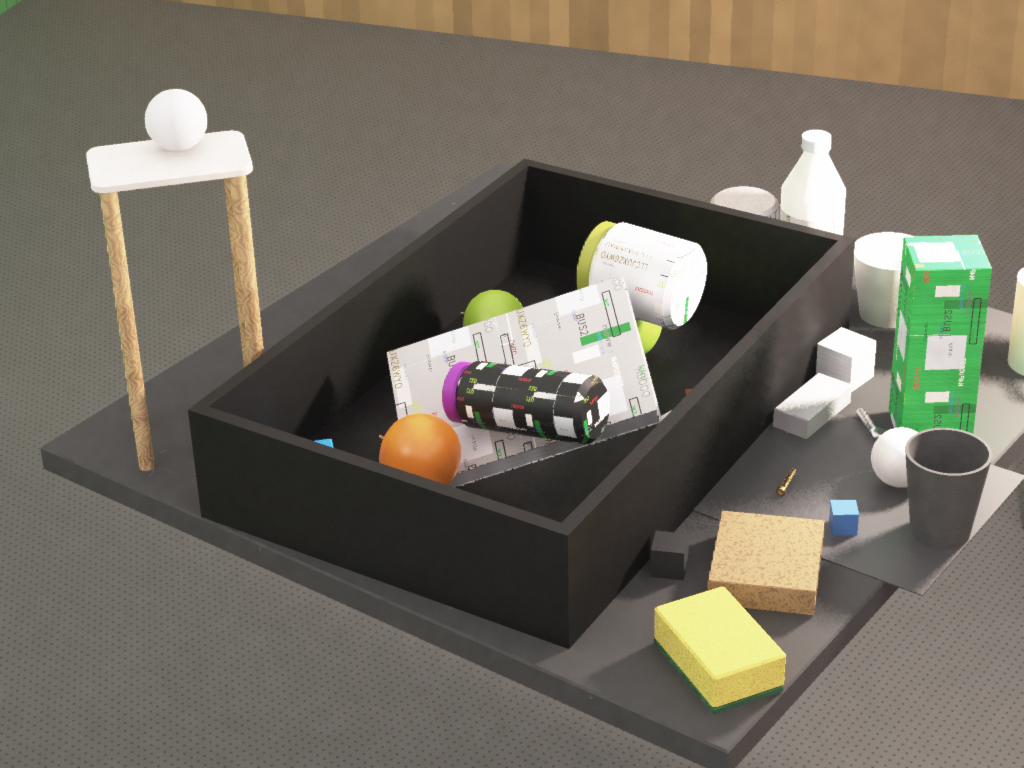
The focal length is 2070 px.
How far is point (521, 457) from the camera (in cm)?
194.0
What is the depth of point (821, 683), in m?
3.050
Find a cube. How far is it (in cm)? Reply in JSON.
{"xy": [846, 357], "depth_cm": 209.5}
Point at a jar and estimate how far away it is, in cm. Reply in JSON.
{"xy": [526, 401], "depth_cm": 187.9}
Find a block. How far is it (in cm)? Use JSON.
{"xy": [843, 517], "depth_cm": 189.1}
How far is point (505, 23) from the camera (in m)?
5.152
